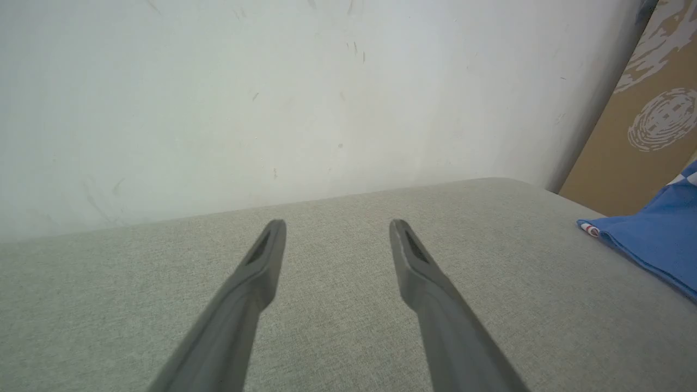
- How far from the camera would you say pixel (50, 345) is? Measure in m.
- About 0.160 meters
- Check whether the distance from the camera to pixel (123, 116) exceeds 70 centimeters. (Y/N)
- N
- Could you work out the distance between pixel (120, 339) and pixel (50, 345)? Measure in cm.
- About 4.3 centimeters
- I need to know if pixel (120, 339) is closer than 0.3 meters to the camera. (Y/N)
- Y
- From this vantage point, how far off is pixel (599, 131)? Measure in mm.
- About 849 millimeters
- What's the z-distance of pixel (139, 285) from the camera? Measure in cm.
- About 21.5 centimeters
